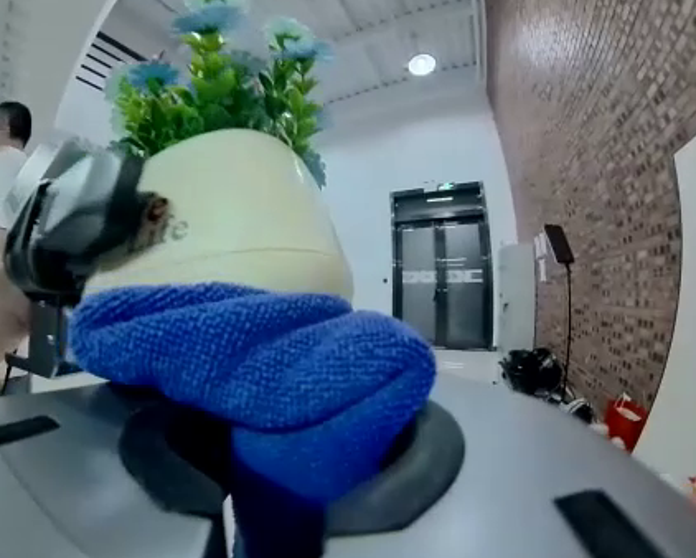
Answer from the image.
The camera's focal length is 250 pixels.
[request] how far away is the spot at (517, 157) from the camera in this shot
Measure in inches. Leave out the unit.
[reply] 141.6
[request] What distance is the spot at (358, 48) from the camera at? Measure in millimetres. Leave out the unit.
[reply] 3851
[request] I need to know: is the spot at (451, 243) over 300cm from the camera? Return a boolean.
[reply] true
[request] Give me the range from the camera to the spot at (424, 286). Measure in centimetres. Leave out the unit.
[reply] 516.4
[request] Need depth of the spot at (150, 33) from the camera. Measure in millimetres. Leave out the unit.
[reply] 2302
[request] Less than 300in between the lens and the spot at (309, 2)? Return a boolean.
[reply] true
